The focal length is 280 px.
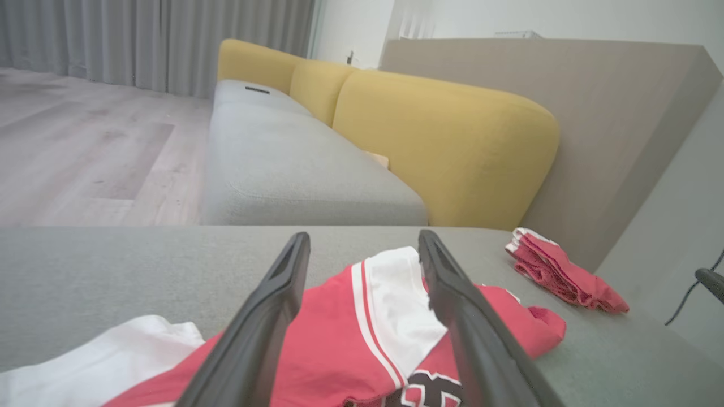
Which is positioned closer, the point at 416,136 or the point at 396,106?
the point at 416,136

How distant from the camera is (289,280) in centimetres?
8.2

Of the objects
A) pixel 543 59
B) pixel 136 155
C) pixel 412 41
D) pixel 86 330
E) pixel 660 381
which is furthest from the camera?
pixel 412 41

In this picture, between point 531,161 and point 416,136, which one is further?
point 416,136

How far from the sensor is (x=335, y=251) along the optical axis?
0.372 meters

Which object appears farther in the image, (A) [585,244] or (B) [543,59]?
(B) [543,59]

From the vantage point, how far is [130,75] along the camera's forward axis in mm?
2731

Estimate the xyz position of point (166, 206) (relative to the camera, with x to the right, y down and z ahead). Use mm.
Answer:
(-740, -38, 1027)

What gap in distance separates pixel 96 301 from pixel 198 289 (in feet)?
0.251

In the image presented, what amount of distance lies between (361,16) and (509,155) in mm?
1917

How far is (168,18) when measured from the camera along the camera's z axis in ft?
8.706

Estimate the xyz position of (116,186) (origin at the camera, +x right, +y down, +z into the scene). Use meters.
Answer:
(-0.966, -0.116, 1.052)

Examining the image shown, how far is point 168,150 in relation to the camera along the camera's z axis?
1.501 metres

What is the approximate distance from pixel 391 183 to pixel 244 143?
1.445 ft

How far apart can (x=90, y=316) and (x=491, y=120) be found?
818 millimetres

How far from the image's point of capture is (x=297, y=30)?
317.6cm

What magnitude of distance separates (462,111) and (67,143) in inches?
70.51

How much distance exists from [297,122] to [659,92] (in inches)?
45.86

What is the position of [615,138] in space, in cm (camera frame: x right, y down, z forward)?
(67.3, -20.8, 70.8)

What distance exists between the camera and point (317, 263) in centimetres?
33.8

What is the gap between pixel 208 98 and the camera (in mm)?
3099

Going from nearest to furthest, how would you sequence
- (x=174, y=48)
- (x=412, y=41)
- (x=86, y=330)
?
1. (x=86, y=330)
2. (x=412, y=41)
3. (x=174, y=48)

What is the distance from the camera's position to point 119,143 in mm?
1418
